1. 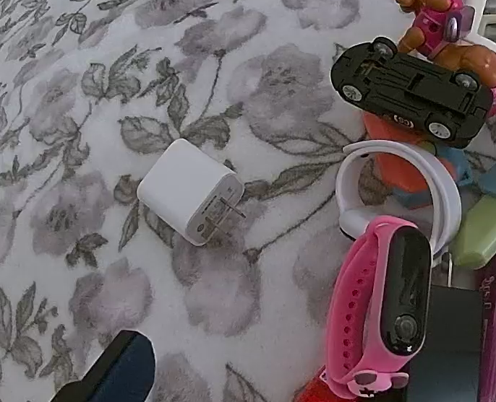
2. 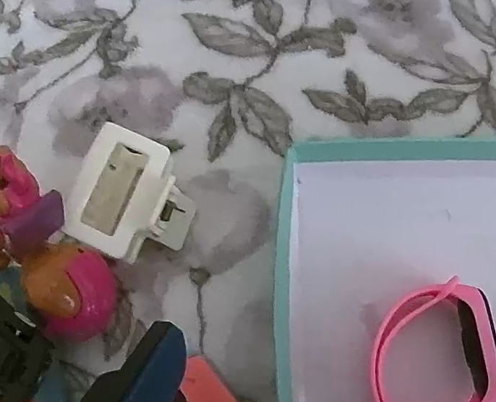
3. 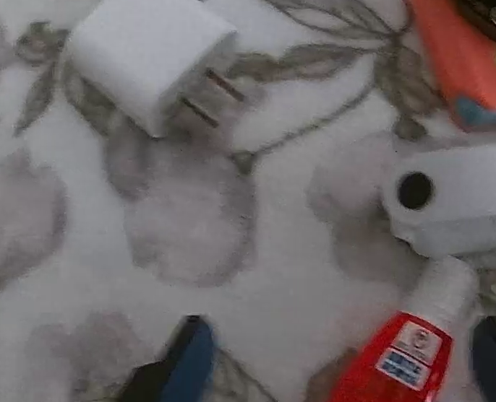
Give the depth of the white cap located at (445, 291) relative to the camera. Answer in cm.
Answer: 12.5
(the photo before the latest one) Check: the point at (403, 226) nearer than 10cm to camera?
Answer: no
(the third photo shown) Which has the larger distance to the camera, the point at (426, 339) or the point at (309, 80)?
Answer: point at (309, 80)
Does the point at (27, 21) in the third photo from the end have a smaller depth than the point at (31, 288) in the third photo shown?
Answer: no
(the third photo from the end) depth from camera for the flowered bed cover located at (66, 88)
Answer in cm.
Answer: 35.2
